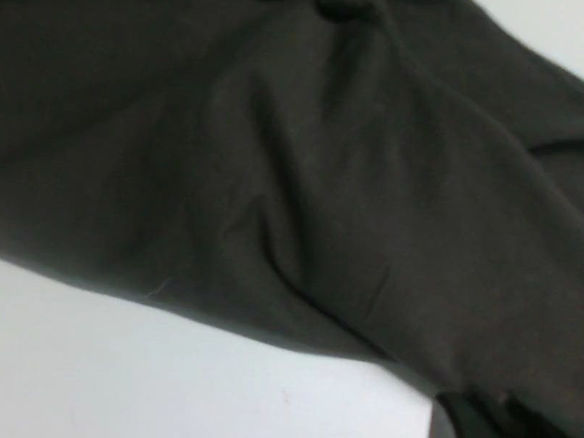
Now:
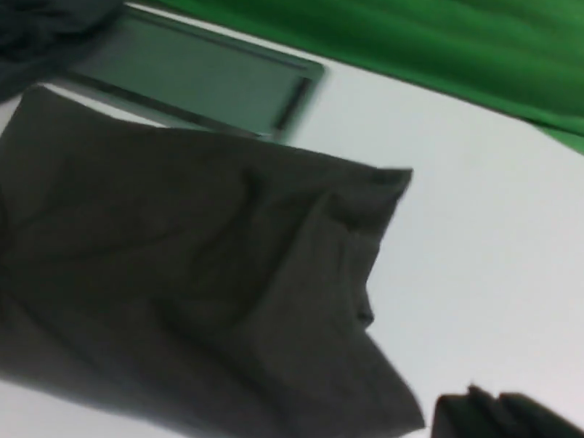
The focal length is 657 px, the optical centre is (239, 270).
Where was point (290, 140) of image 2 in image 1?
out of view
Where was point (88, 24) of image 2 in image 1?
out of view
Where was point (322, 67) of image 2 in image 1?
out of view
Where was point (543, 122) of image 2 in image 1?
out of view
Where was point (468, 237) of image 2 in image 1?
out of view
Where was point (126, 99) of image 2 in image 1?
out of view
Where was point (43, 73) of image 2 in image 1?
out of view
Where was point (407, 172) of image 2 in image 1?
out of view
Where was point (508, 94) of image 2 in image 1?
out of view
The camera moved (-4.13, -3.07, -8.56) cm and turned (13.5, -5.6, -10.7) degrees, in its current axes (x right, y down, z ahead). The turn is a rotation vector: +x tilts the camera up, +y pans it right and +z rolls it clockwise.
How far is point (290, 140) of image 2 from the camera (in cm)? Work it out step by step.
Same point in image 1: out of view, so can't triangulate
Depth ≈ 55.7 cm
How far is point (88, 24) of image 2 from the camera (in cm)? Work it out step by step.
Same point in image 1: out of view, so can't triangulate
Depth ≈ 60.7 cm
